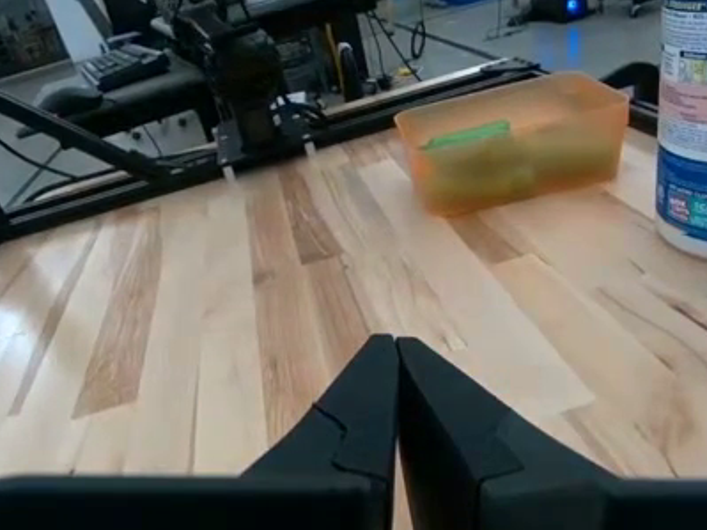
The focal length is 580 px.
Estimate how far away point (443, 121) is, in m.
0.590
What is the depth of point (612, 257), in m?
0.402
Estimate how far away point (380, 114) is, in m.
0.767
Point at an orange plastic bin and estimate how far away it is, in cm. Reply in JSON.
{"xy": [573, 142], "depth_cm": 47.8}
